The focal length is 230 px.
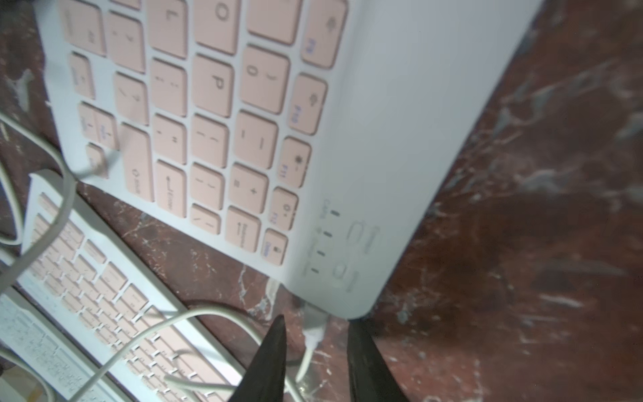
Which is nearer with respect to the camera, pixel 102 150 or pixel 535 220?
pixel 535 220

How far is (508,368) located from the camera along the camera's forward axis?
82 millimetres

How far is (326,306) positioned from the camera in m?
0.091

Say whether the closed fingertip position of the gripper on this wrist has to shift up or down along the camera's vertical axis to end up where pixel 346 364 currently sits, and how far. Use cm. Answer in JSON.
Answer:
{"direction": "down", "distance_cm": 2.4}

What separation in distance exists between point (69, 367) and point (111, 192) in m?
0.266

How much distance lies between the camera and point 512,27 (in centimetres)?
4.7

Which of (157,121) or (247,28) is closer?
(247,28)

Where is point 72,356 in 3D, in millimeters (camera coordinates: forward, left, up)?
(221, 238, -146)

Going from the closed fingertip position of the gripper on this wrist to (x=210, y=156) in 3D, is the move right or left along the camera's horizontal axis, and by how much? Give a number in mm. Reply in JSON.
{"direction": "left", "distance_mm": 39}

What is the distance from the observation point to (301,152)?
2.75 inches

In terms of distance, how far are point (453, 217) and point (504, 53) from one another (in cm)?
4.0

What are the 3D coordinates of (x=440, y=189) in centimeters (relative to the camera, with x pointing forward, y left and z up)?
(6.6, -3.6, 0.2)

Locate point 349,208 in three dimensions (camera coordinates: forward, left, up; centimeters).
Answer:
(7.2, -1.1, -0.3)

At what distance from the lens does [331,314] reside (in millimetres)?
99

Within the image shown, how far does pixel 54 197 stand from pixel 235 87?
0.432 feet

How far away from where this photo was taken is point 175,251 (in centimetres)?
11.5

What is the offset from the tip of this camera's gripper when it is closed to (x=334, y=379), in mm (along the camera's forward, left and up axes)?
(19, -9, -35)

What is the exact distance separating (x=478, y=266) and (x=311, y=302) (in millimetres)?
61

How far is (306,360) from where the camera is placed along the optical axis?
0.356ft

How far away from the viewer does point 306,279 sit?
8.9cm

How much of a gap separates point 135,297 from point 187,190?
8.9 cm

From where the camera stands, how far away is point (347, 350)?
0.331ft

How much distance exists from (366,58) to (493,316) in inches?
3.40

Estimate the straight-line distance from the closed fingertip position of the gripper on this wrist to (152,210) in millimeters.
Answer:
88

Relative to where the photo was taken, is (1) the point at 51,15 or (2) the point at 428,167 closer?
(2) the point at 428,167
